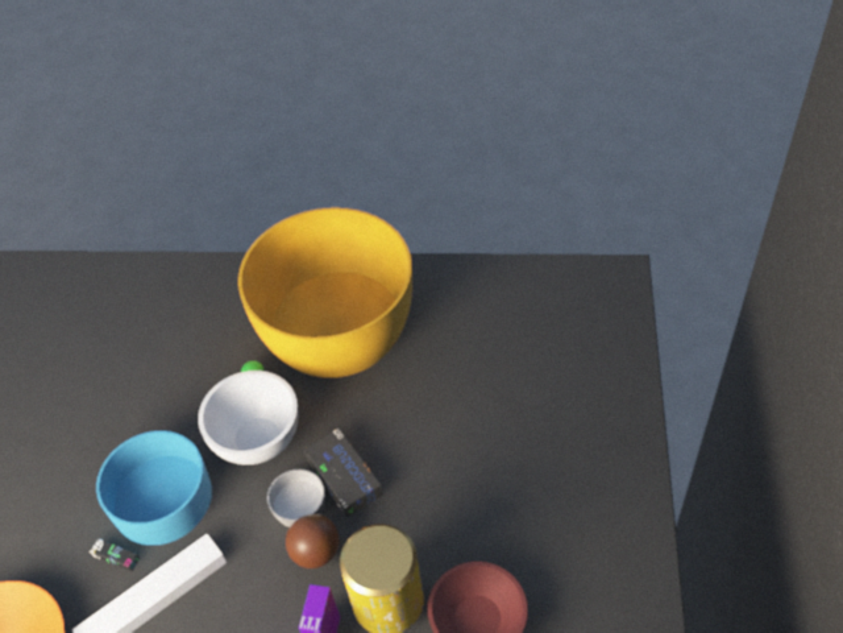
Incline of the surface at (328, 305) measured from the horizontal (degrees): 0
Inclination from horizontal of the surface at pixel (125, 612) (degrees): 1
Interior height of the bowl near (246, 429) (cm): 5.4
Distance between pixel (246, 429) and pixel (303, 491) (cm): 11.3
